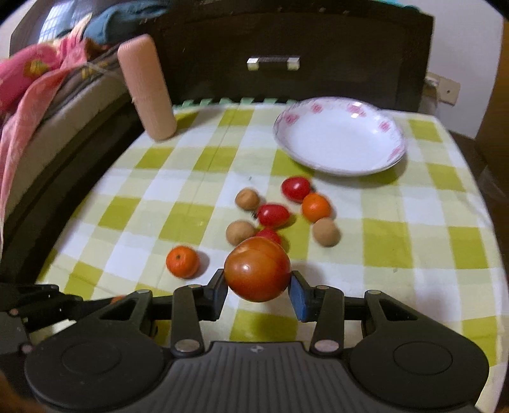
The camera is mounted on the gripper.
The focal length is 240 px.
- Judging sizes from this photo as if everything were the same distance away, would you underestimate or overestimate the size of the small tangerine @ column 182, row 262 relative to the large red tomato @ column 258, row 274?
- underestimate
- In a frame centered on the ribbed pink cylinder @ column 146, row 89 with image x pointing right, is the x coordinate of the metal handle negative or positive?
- positive
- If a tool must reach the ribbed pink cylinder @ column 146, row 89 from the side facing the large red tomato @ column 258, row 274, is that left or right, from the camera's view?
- right
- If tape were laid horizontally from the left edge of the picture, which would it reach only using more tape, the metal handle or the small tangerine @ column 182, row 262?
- the metal handle
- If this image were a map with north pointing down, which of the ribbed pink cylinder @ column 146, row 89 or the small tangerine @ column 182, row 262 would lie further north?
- the small tangerine
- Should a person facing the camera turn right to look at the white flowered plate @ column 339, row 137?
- no
